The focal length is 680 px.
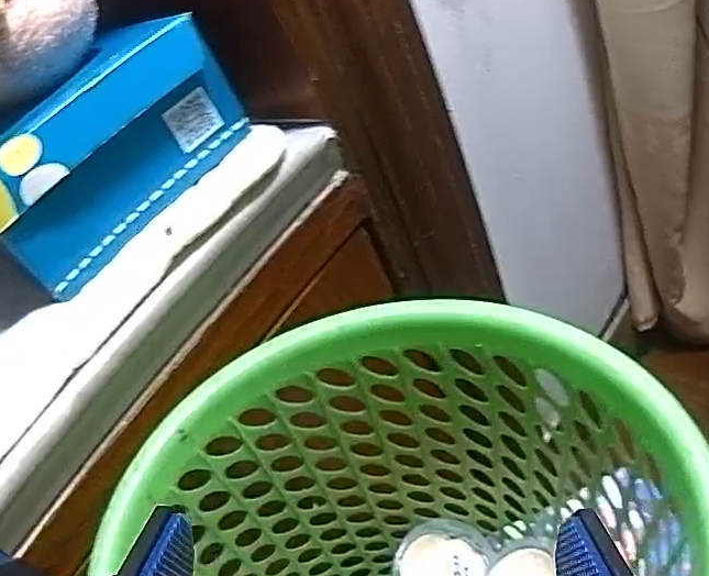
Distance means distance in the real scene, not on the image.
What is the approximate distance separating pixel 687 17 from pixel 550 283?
299 mm

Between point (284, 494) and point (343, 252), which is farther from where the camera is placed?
point (343, 252)

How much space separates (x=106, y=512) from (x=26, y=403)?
0.225 ft

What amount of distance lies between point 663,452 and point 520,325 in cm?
9.0

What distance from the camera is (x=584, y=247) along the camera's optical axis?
0.727 m

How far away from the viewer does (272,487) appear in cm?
36.3

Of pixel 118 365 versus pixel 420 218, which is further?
pixel 420 218

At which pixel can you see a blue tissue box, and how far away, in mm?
[103,164], 335 mm

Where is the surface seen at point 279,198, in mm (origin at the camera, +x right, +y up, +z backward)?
(-41, 50, -371)

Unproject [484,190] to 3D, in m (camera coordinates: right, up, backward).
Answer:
(0.103, 0.079, -0.534)

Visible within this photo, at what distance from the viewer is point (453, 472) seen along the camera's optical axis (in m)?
0.400

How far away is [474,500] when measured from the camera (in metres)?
0.408

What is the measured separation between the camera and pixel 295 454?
363 millimetres

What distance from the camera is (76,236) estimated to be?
0.334 metres

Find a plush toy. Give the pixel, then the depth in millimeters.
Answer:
[21, 37], 308 millimeters

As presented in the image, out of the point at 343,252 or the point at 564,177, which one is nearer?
the point at 343,252

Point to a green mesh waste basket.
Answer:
(667, 412)

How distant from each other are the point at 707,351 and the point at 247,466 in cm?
71.8

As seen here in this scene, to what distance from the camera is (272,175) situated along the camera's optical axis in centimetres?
36.6

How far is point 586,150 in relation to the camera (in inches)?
26.85
